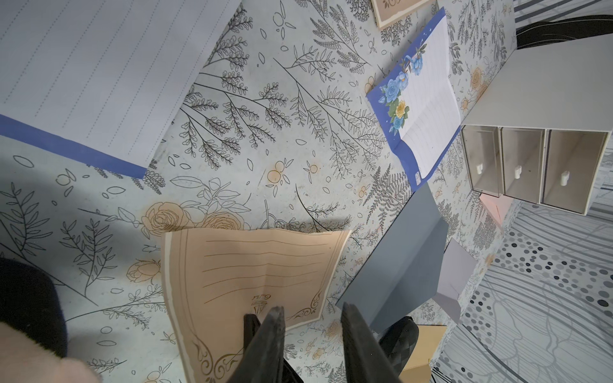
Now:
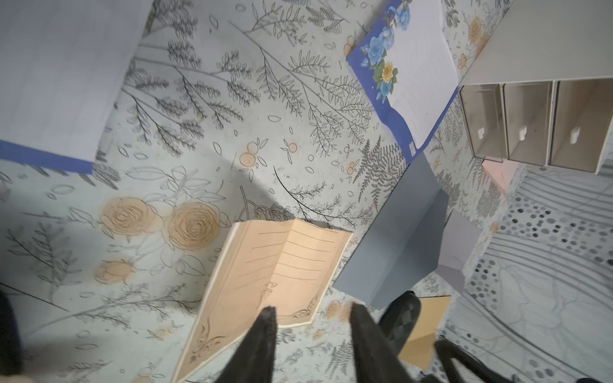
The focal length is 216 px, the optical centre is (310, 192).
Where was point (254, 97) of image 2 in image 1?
[286, 122]
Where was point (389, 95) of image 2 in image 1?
[400, 128]
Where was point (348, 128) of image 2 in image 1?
[362, 155]
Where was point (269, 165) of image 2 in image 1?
[292, 183]
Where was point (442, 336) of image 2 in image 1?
[436, 368]
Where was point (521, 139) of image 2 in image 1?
[516, 177]
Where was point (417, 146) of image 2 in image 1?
[422, 176]
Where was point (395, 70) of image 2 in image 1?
[406, 108]
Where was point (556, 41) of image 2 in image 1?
[547, 95]
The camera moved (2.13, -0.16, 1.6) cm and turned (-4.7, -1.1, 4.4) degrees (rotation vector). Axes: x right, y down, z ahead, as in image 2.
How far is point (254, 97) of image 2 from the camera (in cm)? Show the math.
Match in image 1: (286, 122)
Lens distortion: small
Corrected for the turn = (286, 122) rotated by (4.7, 1.1, -4.4) degrees = (283, 104)
Parallax in x = 283 − 254 = 29 px
Pixels from centre = 283 − 310 = -27 px
Depth = (focal length × move right − pixels from centre × move ahead) ÷ parallax = (216 × 2.13 − (-27) × 1.6) ÷ 29 = (460.08 − (-43.2)) ÷ 29 = 503.28 ÷ 29 = 17.4 cm
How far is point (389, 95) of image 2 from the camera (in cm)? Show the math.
Match in image 1: (400, 128)
Lens distortion: small
Corrected for the turn = (400, 128) rotated by (4.7, 1.1, -4.4) degrees = (402, 100)
Parallax in x = 402 − 389 = 13 px
Pixels from centre = 402 − 310 = 92 px
Depth = (focal length × move right − pixels from centre × move ahead) ÷ parallax = (216 × 2.13 − 92 × 1.6) ÷ 13 = (460.08 − 147.2) ÷ 13 = 312.88 ÷ 13 = 24.1 cm
